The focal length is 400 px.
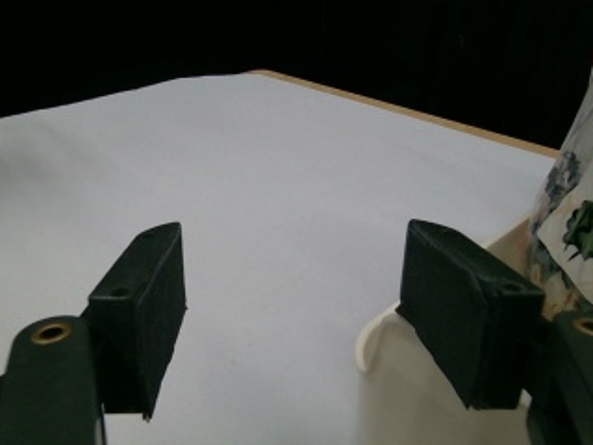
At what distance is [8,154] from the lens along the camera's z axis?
1.239 ft

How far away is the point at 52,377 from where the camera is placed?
0.172ft

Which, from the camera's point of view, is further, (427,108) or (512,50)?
(512,50)

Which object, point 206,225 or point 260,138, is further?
point 260,138

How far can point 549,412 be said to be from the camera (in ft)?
0.224

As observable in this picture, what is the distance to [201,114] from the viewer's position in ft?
1.557

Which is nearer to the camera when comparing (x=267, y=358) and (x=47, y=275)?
(x=267, y=358)

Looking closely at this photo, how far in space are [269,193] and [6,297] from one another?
0.199 metres

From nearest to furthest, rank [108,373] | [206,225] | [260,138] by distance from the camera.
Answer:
[108,373] < [206,225] < [260,138]

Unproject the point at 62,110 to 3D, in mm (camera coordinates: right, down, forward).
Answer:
(-294, -141, 478)

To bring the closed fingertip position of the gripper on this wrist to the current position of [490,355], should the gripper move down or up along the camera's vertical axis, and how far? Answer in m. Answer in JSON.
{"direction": "down", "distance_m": 0.017}

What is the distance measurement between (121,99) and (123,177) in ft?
0.726

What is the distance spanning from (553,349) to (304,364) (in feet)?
0.486

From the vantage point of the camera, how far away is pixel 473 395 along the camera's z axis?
0.251ft

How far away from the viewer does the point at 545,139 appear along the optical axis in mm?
1946

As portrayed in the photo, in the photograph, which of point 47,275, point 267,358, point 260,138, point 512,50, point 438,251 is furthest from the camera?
point 512,50

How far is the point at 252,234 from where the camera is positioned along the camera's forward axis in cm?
28.7

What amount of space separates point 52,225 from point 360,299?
8.99 inches

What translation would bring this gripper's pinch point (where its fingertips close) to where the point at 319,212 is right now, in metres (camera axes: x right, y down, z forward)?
(0.019, -0.014, 0.201)

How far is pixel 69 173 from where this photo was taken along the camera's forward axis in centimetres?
34.9

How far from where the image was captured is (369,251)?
0.277 m

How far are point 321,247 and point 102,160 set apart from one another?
0.780ft

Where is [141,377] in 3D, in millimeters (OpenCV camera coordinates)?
(-27, 27, 68)

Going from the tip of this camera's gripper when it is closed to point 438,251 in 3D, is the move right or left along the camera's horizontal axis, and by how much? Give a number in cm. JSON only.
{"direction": "right", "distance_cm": 3.2}

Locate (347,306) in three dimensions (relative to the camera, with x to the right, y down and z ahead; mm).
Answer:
(29, 48, 235)

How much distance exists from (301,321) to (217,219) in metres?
0.113

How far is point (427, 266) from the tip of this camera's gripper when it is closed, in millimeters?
37
